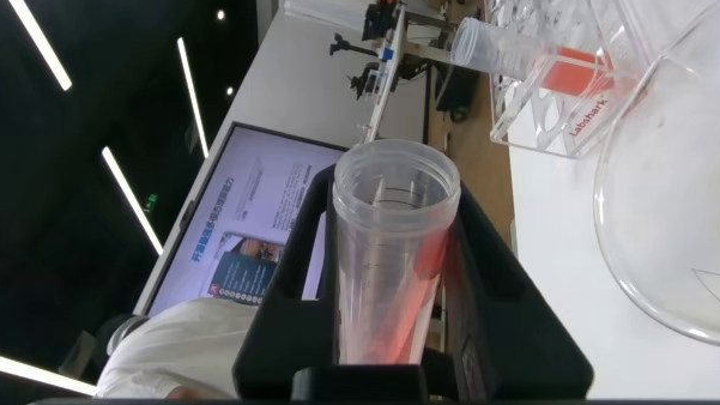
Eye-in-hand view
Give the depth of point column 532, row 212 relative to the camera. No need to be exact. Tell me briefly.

Roughly 0.4 m from the viewpoint.

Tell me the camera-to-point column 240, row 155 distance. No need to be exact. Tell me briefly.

Close to 3.3 m.

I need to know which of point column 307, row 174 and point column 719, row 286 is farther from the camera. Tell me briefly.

Point column 307, row 174 lies farther out.

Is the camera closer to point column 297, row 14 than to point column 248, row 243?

No

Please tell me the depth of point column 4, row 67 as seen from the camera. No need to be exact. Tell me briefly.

It's 3.0 m away.

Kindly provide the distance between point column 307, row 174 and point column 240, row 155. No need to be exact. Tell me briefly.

They're about 0.6 m apart.

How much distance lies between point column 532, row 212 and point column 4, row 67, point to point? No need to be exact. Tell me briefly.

It comes to 4.1 m.

